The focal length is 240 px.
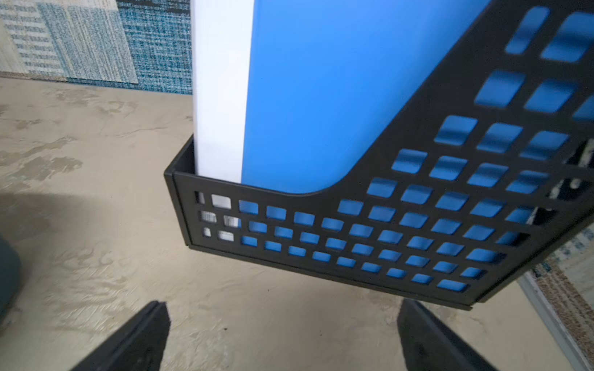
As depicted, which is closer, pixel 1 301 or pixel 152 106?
pixel 1 301

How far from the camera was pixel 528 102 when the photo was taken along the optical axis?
4.43 inches

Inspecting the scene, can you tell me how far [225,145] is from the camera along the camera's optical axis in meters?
0.17

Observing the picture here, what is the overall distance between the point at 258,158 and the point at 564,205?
18.0 centimetres

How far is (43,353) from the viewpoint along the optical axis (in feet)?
0.52

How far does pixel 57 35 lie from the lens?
1.257 ft

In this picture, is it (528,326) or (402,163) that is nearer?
(402,163)

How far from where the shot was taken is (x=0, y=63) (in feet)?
1.34

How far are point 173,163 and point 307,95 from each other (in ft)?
0.35

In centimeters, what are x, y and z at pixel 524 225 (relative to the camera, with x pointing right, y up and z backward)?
(13.6, -2.2, -15.6)

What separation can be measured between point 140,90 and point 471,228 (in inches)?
19.42

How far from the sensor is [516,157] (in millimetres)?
128

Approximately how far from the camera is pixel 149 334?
0.08 meters

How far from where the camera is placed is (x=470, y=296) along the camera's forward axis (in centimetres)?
21.5

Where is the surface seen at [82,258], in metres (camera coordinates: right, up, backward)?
(-0.190, -0.059, -0.206)

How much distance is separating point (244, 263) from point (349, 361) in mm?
110

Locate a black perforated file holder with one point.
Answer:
(447, 89)

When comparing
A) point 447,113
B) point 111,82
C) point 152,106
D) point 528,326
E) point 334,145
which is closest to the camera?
point 447,113
